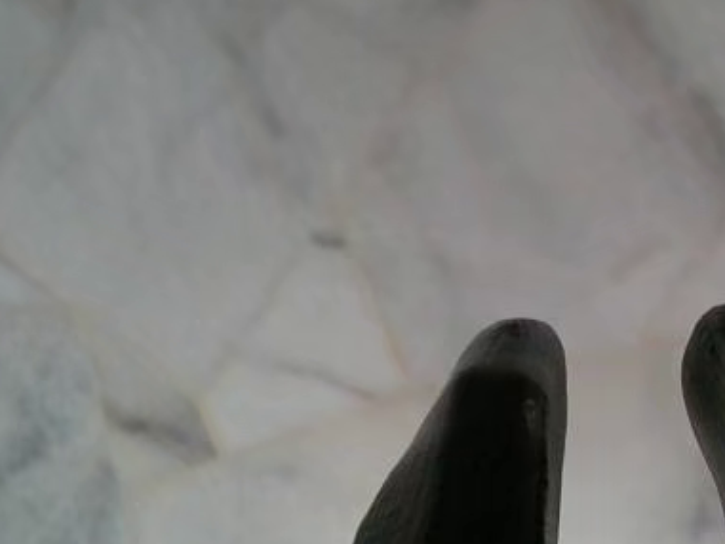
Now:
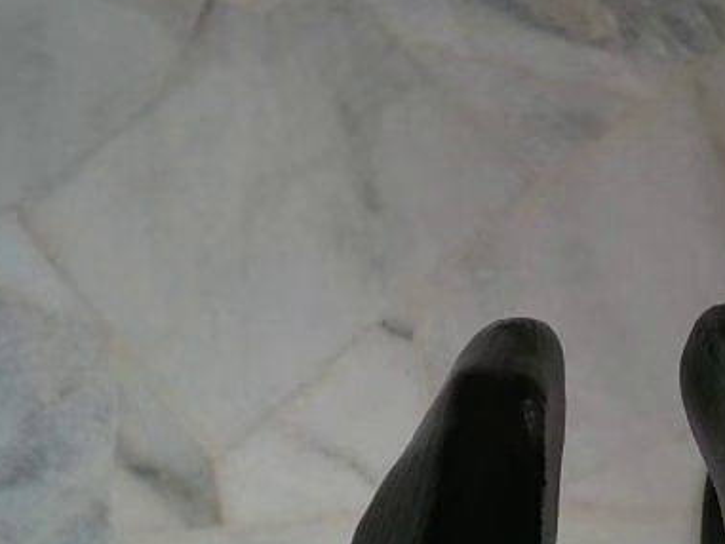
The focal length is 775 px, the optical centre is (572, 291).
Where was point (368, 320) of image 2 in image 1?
[299, 239]
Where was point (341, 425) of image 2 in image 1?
[300, 341]
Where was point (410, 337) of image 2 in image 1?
[342, 246]
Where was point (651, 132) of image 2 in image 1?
out of view
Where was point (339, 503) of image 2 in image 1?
[316, 412]
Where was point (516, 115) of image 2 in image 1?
[390, 5]
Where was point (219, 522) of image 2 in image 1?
[214, 455]
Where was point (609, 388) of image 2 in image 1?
[539, 246]
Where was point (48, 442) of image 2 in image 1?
[43, 422]
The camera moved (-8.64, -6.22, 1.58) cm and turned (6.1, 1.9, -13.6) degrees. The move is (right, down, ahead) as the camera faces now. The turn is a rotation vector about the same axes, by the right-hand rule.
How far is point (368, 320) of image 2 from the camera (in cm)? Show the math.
Match in image 1: (299, 239)
Lens distortion: small
Without the rotation = (299, 239) rotated by (-6.1, -1.9, 13.6) degrees = (282, 255)
Disparity in x = 282 - 368 = -86 px
Pixels from centre = 282 - 572 = -290 px
Depth = (focal length * move right - pixels from centre * move ahead) / disparity = (775 * (-8.64) - (-290) * 1.58) / (-86) = (-6696 - (-458.2)) / (-86) = -6237.8 / (-86) = 72.5 cm
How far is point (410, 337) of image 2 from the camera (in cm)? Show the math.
Match in image 1: (342, 246)
Lens distortion: small
Without the rotation = (342, 246) rotated by (-6.1, -1.9, 13.6) degrees = (322, 272)
Disparity in x = 322 - 410 = -88 px
Pixels from centre = 322 - 572 = -250 px
Depth = (focal length * move right - pixels from centre * move ahead) / disparity = (775 * (-8.64) - (-250) * 1.58) / (-88) = (-6696 - (-395)) / (-88) = -6301 / (-88) = 71.6 cm
